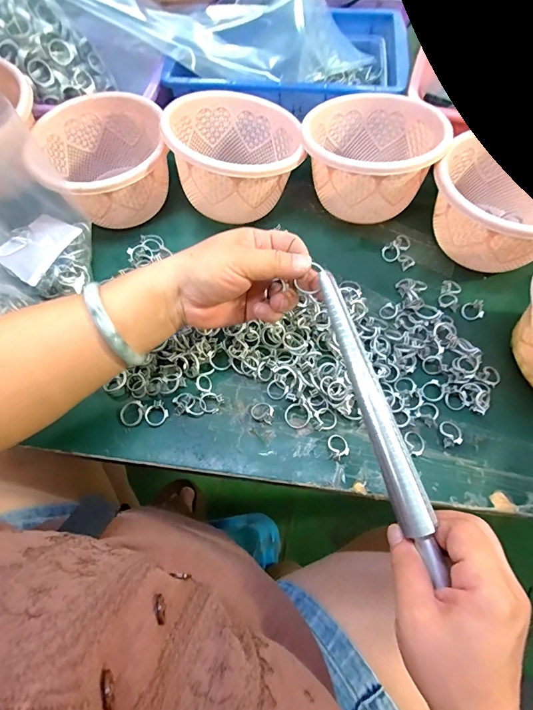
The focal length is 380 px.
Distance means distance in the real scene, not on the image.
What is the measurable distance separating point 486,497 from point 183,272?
295mm

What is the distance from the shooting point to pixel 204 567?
0.279m

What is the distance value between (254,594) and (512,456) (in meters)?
0.237

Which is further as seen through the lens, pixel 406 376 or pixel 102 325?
pixel 406 376

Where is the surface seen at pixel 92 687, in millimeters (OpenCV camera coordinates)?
(-58, 111, 126)

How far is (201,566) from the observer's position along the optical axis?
0.278 m

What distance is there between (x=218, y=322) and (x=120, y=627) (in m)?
0.201

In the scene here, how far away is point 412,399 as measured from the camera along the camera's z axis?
337 mm

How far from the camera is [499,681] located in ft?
0.629

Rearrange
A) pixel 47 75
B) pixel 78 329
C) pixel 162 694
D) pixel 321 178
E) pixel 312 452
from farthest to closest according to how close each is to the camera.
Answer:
pixel 47 75 → pixel 321 178 → pixel 312 452 → pixel 78 329 → pixel 162 694

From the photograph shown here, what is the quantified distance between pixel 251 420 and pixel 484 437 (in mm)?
201

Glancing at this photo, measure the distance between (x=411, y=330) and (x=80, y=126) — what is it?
0.442 metres

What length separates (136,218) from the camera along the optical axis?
45.0cm

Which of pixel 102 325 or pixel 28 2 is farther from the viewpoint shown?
pixel 28 2

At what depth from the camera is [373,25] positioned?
1.763 ft

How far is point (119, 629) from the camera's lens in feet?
0.505

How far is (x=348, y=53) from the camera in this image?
53.5cm

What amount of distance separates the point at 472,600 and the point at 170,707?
15.8 centimetres

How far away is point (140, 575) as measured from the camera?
186 mm

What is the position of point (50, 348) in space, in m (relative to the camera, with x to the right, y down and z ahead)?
(-0.141, -0.004, 0.248)

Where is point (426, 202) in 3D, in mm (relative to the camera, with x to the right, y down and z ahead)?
(185, -176, 437)

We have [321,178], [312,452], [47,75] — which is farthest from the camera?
[47,75]

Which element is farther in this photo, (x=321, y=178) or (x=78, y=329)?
(x=321, y=178)
